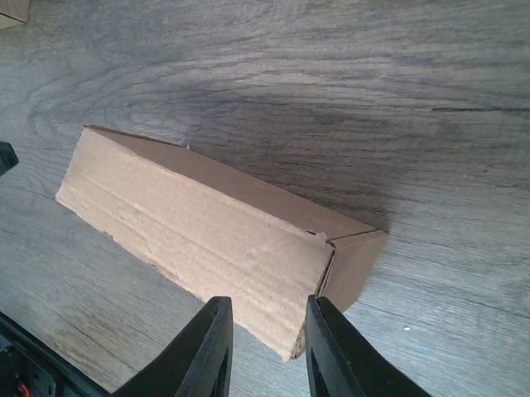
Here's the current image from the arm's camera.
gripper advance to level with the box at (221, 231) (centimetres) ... 5.5
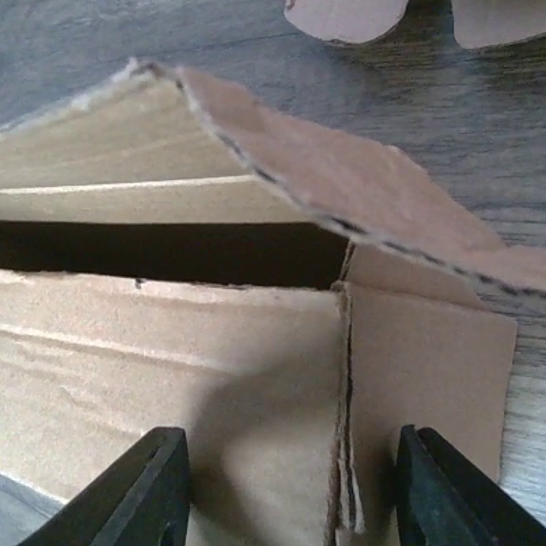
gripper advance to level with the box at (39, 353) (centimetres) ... 3.1
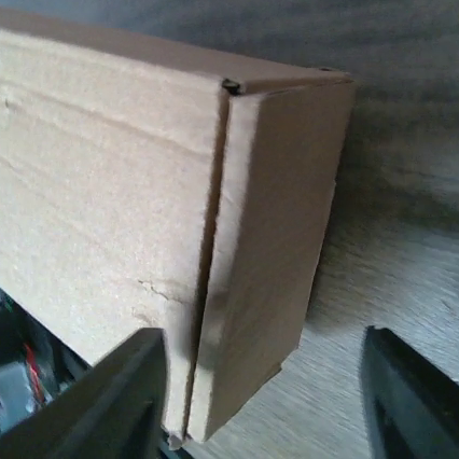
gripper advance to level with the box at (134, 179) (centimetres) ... 1.6
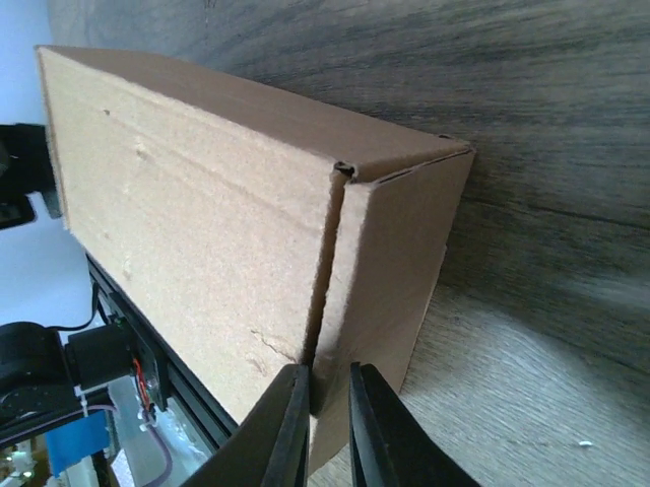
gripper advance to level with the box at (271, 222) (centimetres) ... 0.8
